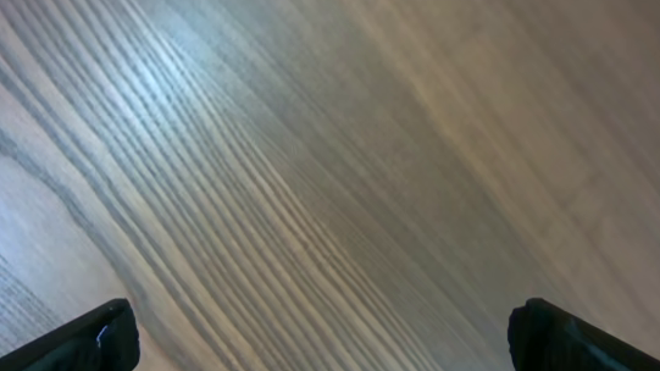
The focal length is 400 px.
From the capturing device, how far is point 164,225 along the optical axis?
0.800 ft

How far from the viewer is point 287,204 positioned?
269 millimetres

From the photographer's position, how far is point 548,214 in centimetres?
33.3

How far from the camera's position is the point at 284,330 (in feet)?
0.845

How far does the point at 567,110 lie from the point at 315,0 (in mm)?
245

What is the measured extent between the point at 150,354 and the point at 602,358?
9.26 inches

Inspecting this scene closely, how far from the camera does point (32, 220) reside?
22.4cm

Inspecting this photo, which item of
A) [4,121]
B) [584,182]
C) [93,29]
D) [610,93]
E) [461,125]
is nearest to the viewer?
[4,121]

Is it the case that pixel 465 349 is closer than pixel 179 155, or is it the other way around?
pixel 179 155

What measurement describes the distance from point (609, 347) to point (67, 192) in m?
0.261

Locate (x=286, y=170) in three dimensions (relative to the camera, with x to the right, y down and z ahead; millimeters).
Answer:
(-30, -11, 271)

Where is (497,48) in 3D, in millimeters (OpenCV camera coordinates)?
(145, -120, 341)

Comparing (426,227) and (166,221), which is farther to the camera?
(426,227)

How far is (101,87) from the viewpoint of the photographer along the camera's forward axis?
24.3 cm

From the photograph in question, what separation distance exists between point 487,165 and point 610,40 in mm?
206

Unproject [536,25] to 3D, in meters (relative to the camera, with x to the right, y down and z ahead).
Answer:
(0.189, -0.147, 0.358)

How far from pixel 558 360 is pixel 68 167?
0.256m

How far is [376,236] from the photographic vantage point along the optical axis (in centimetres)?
28.5

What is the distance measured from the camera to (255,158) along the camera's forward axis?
0.874 feet

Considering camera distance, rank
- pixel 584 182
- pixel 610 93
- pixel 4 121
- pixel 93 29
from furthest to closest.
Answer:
pixel 610 93 → pixel 584 182 → pixel 93 29 → pixel 4 121

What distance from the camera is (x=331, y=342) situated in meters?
0.265

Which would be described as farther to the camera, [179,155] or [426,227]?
[426,227]

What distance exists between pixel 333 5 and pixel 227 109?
0.117 meters
